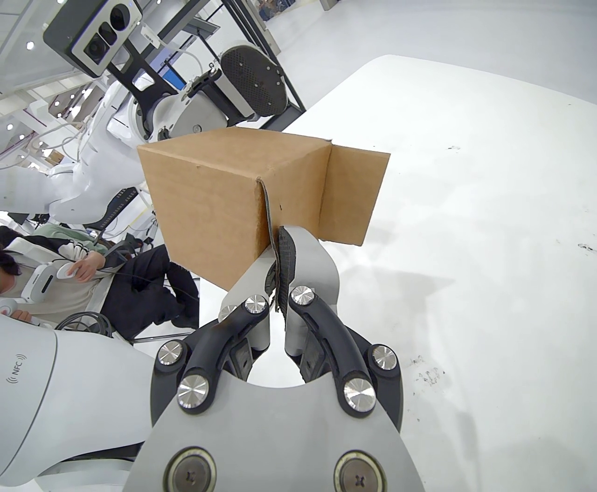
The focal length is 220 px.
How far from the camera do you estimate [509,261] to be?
0.185 m

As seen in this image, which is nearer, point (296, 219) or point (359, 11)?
point (296, 219)

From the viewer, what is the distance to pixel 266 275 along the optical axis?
0.337ft

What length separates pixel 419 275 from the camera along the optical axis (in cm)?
22.5

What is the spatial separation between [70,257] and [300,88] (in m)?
2.393

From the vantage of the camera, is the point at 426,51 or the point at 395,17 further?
the point at 395,17

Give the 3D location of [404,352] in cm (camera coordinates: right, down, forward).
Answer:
(10.7, 10.9, 19.8)

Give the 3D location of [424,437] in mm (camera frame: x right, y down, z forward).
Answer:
(107, 159, 159)

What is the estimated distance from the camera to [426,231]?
0.244 metres

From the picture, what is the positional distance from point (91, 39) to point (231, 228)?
0.175 metres

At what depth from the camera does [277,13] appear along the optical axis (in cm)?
385.5

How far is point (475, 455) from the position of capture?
0.446 ft

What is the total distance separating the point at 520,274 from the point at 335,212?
0.560 feet

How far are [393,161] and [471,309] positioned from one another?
0.222 m

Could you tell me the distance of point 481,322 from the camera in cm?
17.6

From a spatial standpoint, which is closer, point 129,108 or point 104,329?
point 129,108

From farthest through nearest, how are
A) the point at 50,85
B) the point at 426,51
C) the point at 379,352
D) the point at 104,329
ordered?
the point at 50,85 → the point at 426,51 → the point at 104,329 → the point at 379,352

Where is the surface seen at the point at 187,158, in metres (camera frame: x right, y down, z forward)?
(-0.050, -0.038, 0.111)

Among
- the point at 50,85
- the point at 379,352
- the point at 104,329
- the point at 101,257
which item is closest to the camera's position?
the point at 379,352

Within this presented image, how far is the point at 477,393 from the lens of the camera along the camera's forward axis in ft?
0.507

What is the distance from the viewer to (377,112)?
40.4 cm

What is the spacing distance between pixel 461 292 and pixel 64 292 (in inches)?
50.27

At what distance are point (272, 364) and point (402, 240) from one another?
21.5cm
